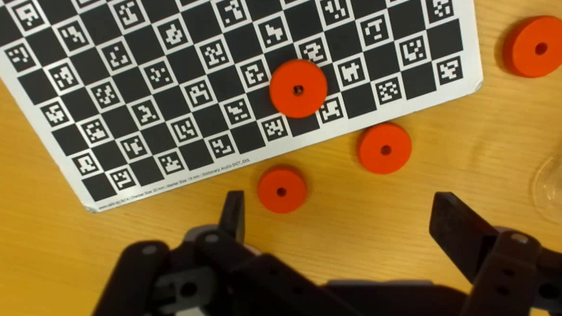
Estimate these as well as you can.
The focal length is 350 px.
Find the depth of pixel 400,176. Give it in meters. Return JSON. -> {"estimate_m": 0.262}
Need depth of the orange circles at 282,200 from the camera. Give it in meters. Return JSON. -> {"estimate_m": 0.258}
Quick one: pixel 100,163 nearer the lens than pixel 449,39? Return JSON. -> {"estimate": false}
